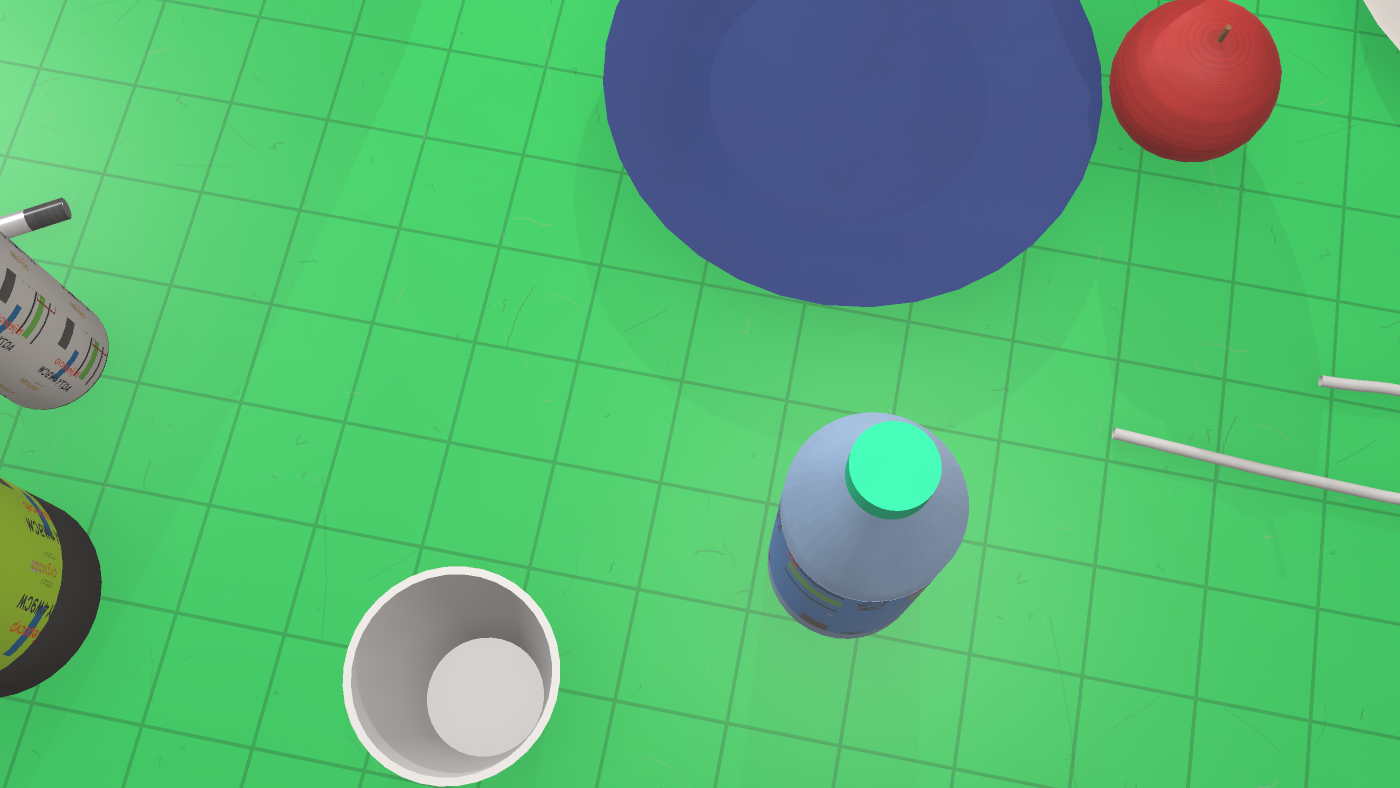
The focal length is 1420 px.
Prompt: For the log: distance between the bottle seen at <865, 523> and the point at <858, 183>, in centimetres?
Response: 24.1

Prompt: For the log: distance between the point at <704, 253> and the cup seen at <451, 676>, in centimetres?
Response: 21.5

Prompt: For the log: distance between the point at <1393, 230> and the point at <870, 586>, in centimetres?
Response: 34.8

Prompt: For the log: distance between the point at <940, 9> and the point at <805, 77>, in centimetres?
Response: 7.7

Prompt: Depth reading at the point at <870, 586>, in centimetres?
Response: 49.4

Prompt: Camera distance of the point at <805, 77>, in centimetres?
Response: 68.4

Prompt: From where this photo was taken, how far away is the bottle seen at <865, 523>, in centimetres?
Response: 47.4

